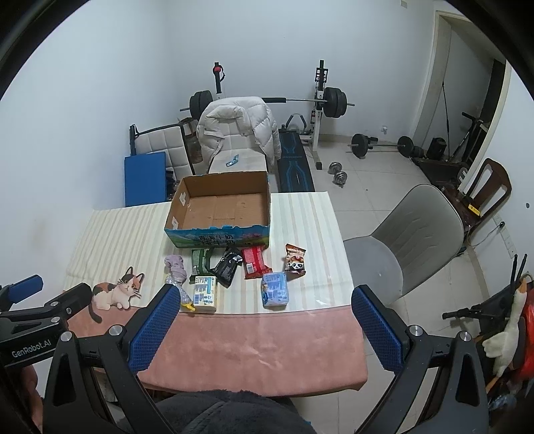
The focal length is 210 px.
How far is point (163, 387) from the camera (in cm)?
40.0
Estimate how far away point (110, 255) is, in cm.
66.0
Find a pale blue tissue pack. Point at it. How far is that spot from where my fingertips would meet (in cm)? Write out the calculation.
Where the fingertips would meet: at (267, 282), depth ~ 12.9 cm
Pale blue tissue pack: at (274, 289), depth ~ 55.8 cm
Ahead = object depth - fingertip depth = 55.8 - 12.9 = 42.9 cm
Right of the fingertips ~ 2.5 cm
Down from the fingertips ~ 14.1 cm
Total distance = sqrt(ahead**2 + right**2 + down**2) = sqrt(42.9**2 + 2.5**2 + 14.1**2) = 45.2 cm
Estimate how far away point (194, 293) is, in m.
0.541
